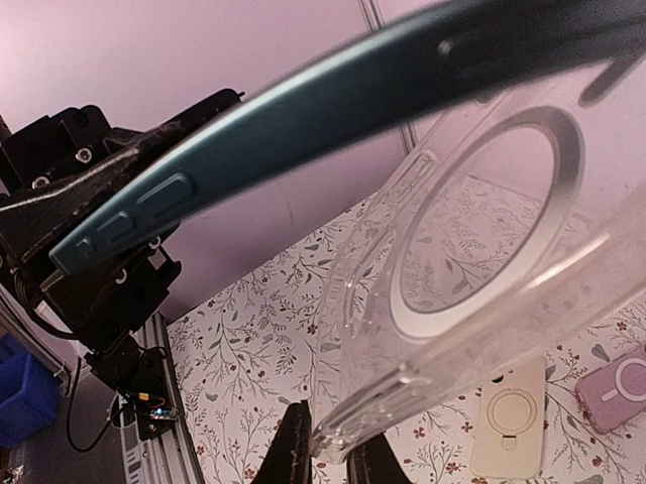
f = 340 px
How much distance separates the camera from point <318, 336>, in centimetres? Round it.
50 centimetres.
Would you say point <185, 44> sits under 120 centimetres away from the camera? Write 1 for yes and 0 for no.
1
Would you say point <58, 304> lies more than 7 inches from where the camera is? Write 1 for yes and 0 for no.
0
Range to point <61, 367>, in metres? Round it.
Close to 0.60 metres.
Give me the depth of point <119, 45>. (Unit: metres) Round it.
Estimated at 0.47 metres.
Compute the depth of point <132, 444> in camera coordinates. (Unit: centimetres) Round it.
It's about 43 centimetres away.
